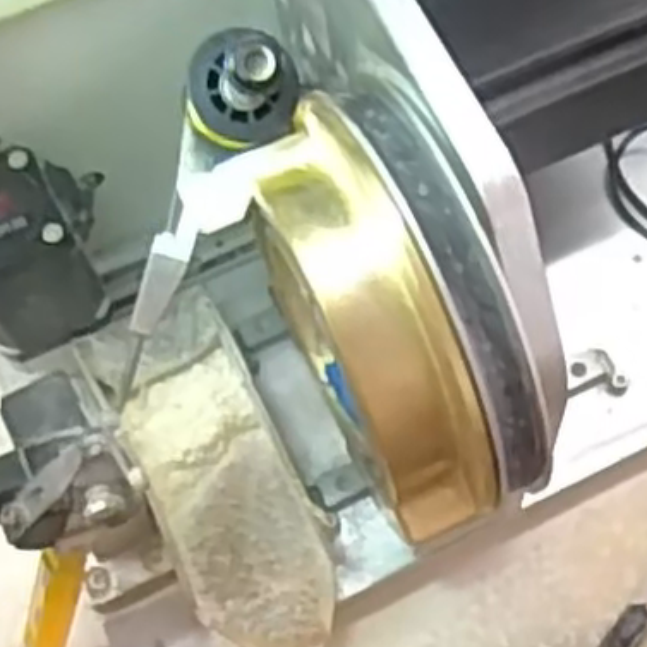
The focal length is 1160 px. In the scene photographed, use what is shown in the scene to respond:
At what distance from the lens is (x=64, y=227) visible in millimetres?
397

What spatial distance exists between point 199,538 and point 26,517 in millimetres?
110

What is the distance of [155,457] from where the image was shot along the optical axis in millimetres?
433

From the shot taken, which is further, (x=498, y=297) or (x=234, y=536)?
(x=234, y=536)

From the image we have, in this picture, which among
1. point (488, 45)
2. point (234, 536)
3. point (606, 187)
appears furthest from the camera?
point (606, 187)

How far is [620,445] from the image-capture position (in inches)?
17.18

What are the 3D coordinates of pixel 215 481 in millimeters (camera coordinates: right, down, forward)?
(-41, 60, 442)

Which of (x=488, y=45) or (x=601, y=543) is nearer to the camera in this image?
(x=488, y=45)

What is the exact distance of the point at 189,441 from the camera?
435 mm

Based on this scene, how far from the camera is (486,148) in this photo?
272 mm

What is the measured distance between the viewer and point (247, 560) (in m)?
0.427

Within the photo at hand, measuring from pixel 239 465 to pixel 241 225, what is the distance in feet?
0.506

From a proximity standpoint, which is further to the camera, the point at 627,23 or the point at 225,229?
the point at 627,23

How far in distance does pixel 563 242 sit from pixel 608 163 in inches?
1.48

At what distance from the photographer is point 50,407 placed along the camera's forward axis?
0.346m

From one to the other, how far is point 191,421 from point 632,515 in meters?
0.173

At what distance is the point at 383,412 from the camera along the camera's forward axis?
0.949 ft

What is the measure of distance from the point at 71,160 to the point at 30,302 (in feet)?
0.210

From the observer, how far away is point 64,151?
44.5 cm

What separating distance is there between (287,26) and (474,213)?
0.165 meters

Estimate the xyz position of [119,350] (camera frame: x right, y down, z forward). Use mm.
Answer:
(-75, 11, 441)

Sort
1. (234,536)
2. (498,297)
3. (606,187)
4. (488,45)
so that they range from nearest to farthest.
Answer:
(498,297) → (488,45) → (234,536) → (606,187)

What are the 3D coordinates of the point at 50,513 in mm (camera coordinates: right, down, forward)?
(-76, 54, 332)
